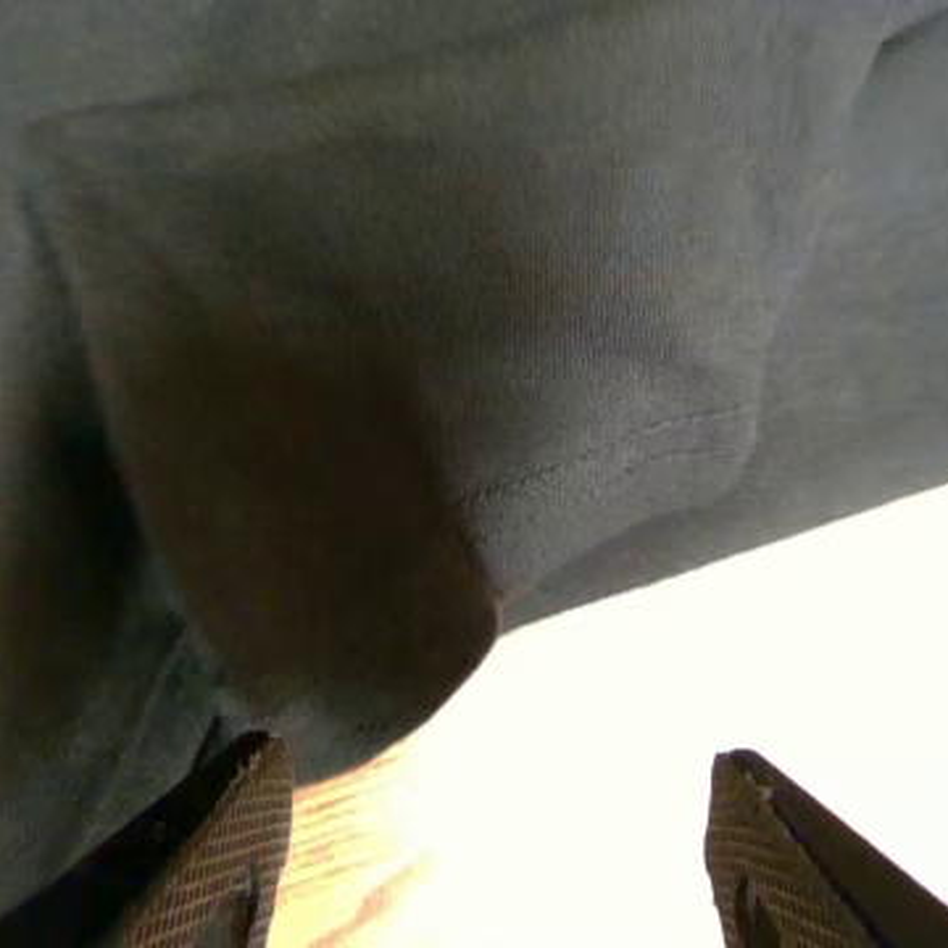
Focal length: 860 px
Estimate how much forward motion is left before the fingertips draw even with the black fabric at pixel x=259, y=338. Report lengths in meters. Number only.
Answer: 0.075
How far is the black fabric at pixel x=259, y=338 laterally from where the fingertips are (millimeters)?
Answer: left 43
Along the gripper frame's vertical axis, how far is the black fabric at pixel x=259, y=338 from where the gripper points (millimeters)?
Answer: up 28
